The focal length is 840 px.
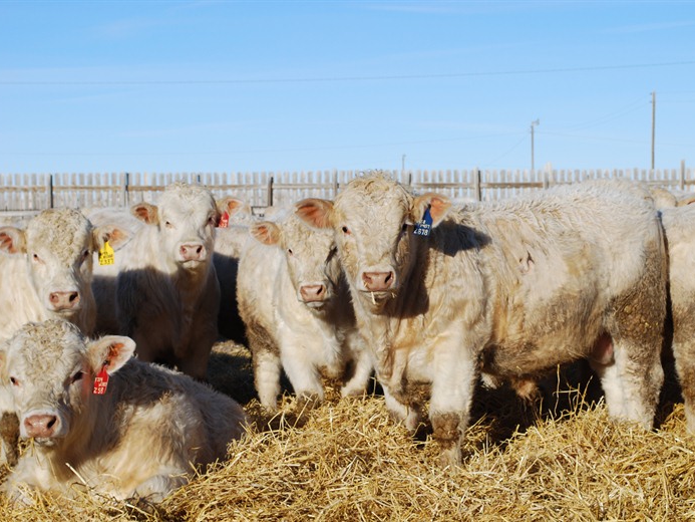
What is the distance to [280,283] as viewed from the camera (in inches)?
272

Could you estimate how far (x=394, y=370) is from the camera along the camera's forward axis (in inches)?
201

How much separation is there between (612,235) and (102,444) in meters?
3.51

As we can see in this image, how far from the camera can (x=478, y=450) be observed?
548 centimetres

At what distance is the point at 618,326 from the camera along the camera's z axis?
5704mm

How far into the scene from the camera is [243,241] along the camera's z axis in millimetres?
8952

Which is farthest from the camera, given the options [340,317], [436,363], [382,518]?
[340,317]

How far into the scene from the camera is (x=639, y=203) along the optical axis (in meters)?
5.97

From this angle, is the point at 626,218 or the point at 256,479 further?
the point at 626,218

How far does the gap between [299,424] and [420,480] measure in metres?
1.87

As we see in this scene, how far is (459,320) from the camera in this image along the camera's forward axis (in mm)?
4981

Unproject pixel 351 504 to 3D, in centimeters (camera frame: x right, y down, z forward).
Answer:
(2, 123, 425)

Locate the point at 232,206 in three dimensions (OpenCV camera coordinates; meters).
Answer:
(-1.07, -0.51, 7.84)

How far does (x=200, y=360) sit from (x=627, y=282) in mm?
3776

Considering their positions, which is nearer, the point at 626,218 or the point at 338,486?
the point at 338,486

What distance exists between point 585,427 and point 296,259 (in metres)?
2.41

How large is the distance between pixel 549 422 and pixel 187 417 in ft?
8.06

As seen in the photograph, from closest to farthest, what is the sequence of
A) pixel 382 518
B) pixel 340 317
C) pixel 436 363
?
pixel 382 518 → pixel 436 363 → pixel 340 317

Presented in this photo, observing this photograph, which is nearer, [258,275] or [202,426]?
[202,426]

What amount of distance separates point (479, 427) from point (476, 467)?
0.92m

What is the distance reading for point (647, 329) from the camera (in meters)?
5.67

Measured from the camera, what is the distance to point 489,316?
510cm

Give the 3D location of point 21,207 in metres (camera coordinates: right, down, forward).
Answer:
(-8.87, -1.46, 22.93)
